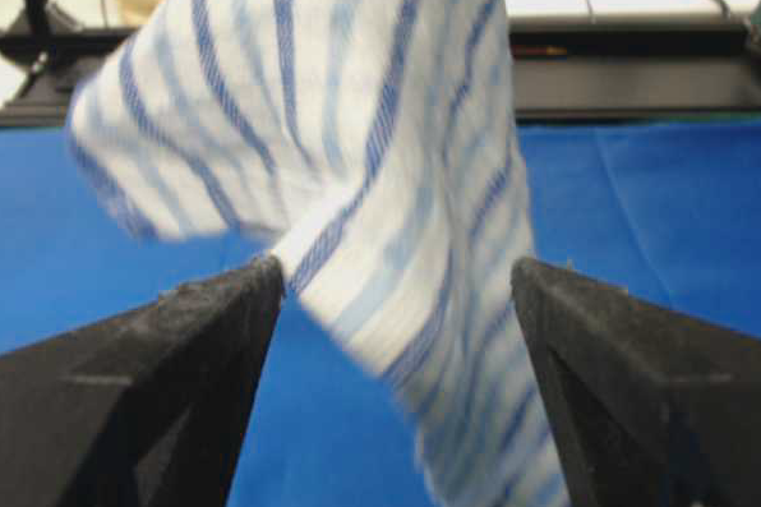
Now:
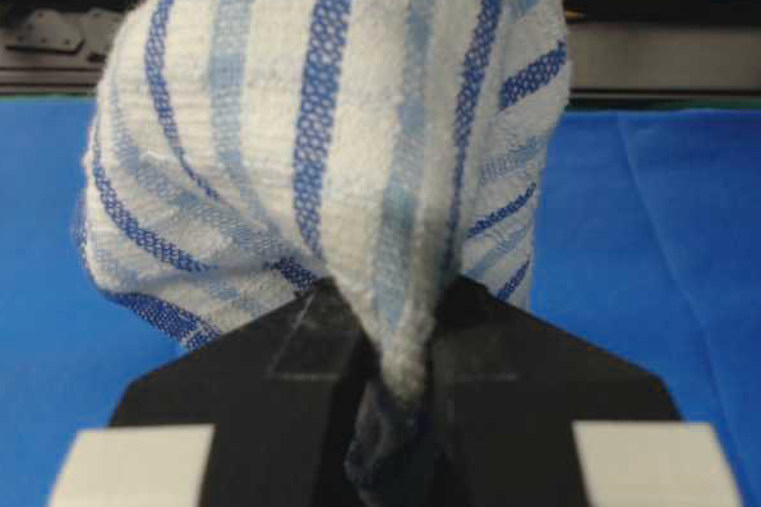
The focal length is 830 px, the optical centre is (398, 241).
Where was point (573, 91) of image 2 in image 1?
[557, 112]
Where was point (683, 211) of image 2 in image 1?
[655, 206]
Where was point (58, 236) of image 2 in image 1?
[109, 239]
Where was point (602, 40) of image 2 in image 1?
[582, 71]
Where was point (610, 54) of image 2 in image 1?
[590, 83]
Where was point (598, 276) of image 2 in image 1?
[580, 260]
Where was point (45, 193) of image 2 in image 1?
[96, 205]
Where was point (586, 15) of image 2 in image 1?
[568, 52]
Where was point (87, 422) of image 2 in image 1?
hidden
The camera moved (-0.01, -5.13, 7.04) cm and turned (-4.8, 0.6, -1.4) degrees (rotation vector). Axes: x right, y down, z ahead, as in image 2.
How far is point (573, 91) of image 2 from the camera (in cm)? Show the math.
Same point in image 1: (557, 112)
Lens distortion: small
Without the rotation = (557, 112) rotated by (4.8, -0.6, 1.4) degrees = (555, 44)
Disparity in y = 44 − 91 = -47 px
Pixels from centre = 44 − 241 = -197 px
Depth = (focal length × move down − pixels from centre × move ahead) / disparity = (830 × (-5.13) − (-197) × 7.04) / (-47) = (-4257.9 − (-1386.88)) / (-47) = -2871.02 / (-47) = 61.1 cm
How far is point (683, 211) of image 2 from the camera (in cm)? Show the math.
Same point in image 1: (655, 206)
Lens distortion: small
Without the rotation = (655, 206) rotated by (4.8, -0.6, 1.4) degrees = (649, 142)
Disparity in y = 142 − 211 = -69 px
Pixels from centre = 142 − 241 = -99 px
Depth = (focal length × move down − pixels from centre × move ahead) / disparity = (830 × (-5.13) − (-99) × 7.04) / (-69) = (-4257.9 − (-696.96)) / (-69) = -3560.94 / (-69) = 51.6 cm
